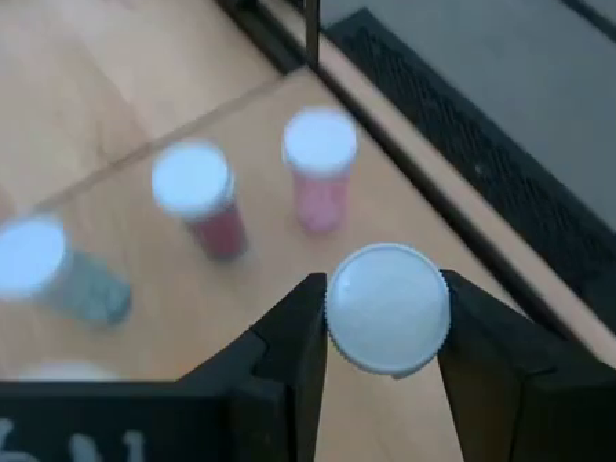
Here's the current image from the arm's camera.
[request] How much jaw opening does the white-capped vial located at column 389, row 309 require, in centimeters?
[reply] 2.5cm
[request] Which one is less deep in the scene, the white-capped vial located at column 389, row 309 or the teal vial located at column 50, row 275?
[reply] the white-capped vial
[request] need distance the teal vial located at column 50, row 275 to the white-capped vial located at column 389, row 309
(in centimeters)
[reply] 10.7cm
